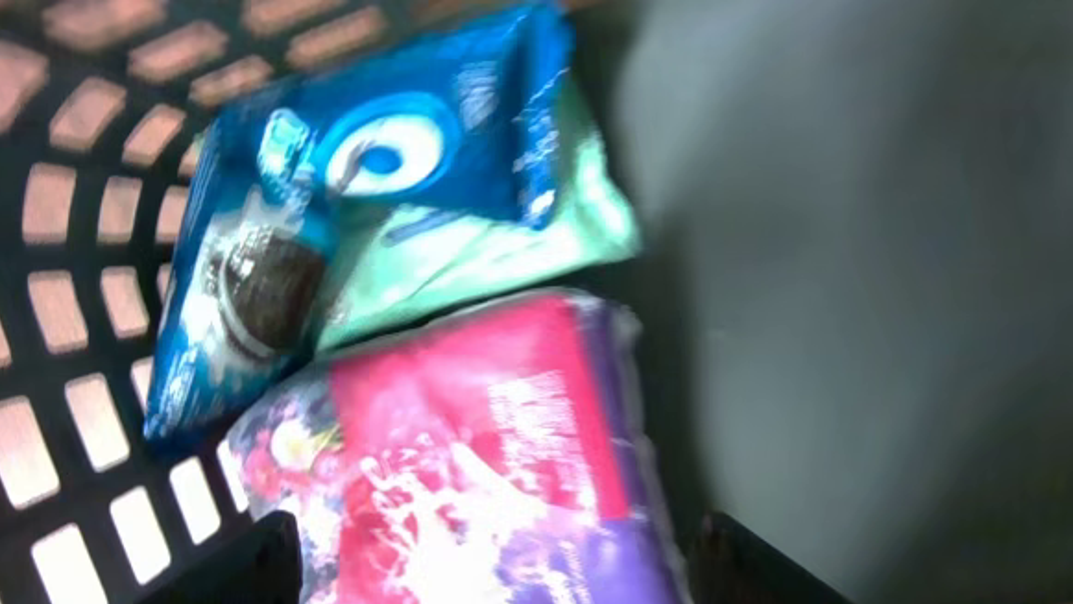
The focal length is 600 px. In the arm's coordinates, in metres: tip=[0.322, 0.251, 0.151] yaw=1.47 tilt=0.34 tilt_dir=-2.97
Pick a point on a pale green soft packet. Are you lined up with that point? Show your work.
Pale green soft packet: pixel (477, 257)
Going straight down, the gripper lands at: (513, 420)
Offset right in the image ≈ -0.014 m
Offset up in the image ≈ 0.045 m
Image right, in the arm's axes = (cos(yaw), sin(yaw)) = (cos(1.47), sin(1.47)) = (0.101, 0.995)
Image up, in the arm's axes = (-sin(yaw), cos(yaw)) = (-0.995, 0.101)
Move = offset right × image right + offset up × image up = -0.014 × (0.101, 0.995) + 0.045 × (-0.995, 0.101) = (-0.046, -0.009) m
Goal = tip + move = (0.322, 0.251) + (-0.046, -0.009) = (0.276, 0.242) m
Distance to move = √((-0.046)² + (-0.009)²) = 0.047 m
Lined up (within 0.02 m)? 0.047 ≥ 0.02, so no
